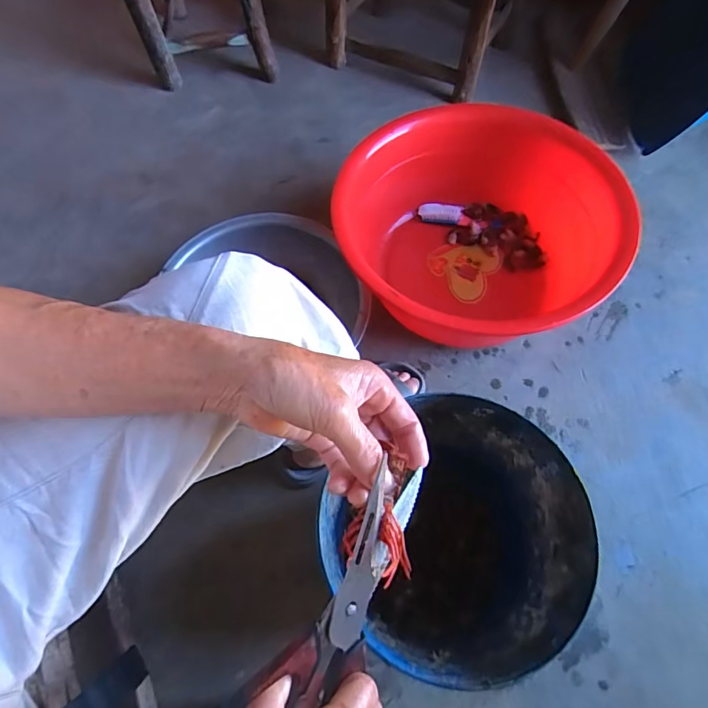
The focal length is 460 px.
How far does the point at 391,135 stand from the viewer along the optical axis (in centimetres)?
79.2

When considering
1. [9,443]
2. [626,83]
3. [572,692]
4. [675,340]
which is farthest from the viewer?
[626,83]

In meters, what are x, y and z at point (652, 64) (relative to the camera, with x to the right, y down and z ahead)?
(0.661, -0.643, 1.012)

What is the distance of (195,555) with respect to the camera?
66.1cm

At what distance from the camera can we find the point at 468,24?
1150mm

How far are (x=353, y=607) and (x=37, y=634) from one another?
0.227 meters

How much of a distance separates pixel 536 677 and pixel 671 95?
1180mm

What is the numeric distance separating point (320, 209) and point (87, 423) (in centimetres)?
70.6

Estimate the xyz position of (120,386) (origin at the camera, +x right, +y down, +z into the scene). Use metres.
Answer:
(-0.136, 0.019, 0.265)

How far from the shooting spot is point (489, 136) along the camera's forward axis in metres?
0.824

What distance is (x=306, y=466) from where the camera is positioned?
2.257 feet

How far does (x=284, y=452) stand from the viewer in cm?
69.2

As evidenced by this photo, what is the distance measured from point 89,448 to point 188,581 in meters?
0.438

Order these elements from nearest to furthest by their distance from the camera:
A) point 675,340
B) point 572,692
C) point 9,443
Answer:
point 9,443, point 572,692, point 675,340

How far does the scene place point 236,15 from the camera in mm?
1171

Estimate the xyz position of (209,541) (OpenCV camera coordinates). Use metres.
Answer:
(-0.211, 0.274, 0.667)

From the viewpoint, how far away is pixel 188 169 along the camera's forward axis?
0.992 metres

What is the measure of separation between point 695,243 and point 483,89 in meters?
0.605

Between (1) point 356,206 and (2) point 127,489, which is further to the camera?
(1) point 356,206

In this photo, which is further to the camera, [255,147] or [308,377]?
[255,147]

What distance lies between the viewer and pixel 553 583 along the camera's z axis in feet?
1.507

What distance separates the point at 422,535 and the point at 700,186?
0.899m

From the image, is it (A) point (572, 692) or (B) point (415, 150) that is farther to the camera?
(B) point (415, 150)
